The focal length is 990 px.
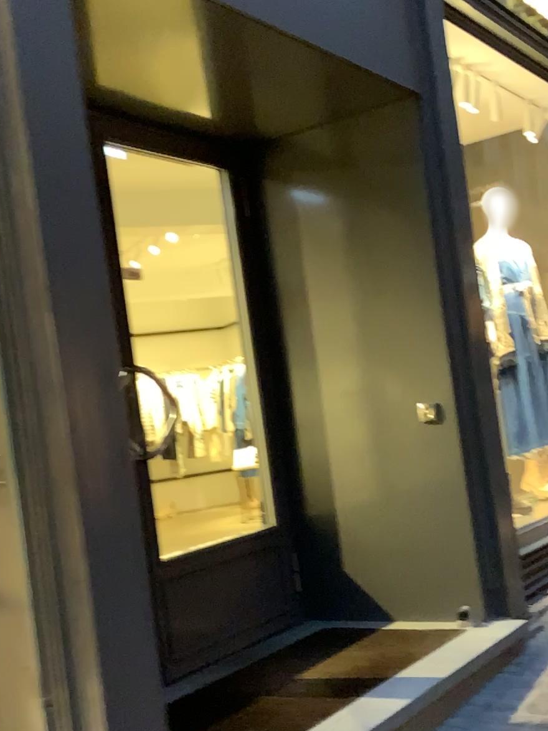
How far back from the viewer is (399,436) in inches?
168

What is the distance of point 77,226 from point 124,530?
0.71 m

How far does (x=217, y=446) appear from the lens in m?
4.74

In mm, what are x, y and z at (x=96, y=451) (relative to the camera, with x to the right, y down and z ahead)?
(-410, 198, 2310)

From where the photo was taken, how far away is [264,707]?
325cm

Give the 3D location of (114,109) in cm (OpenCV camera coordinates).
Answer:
(-60, -97, 382)

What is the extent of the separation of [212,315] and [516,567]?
187 centimetres

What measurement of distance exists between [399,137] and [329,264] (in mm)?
627

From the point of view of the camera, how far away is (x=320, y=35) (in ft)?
11.8

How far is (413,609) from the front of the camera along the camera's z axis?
4.27m

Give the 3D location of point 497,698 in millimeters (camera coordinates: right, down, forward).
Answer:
(789, 1174, 3420)

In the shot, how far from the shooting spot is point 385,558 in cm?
431

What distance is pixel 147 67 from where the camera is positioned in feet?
11.2

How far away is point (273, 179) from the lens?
14.8 feet

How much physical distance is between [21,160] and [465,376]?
234cm

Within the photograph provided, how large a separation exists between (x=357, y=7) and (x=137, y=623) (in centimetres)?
260

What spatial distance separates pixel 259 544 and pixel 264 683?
2.79 feet

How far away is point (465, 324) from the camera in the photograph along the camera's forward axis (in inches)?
164
